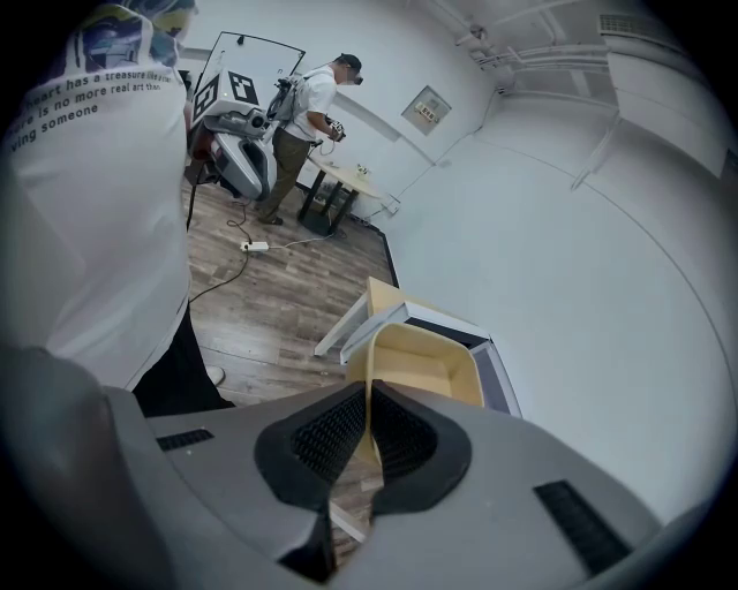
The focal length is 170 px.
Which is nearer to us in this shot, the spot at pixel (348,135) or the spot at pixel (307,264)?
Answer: The spot at pixel (307,264).
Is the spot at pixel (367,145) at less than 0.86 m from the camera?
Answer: No.
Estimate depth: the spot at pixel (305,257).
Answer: About 1.56 m.
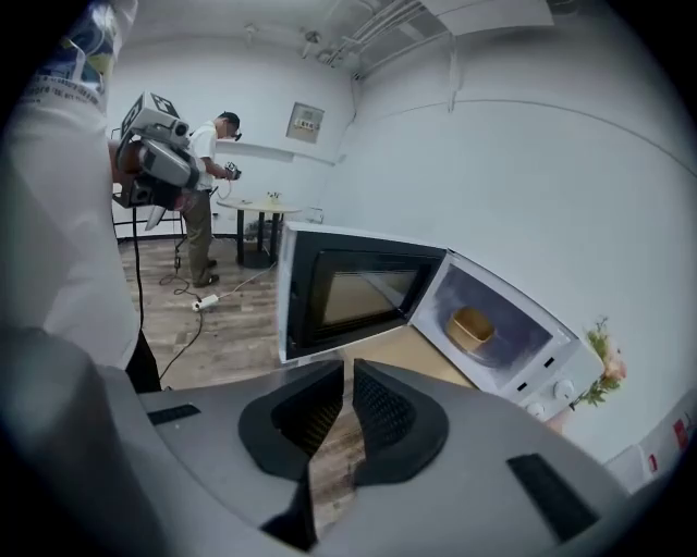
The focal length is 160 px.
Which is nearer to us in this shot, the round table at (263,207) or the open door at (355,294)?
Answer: The open door.
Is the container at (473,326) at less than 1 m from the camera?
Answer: Yes.
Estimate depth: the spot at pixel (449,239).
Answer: About 1.05 m.
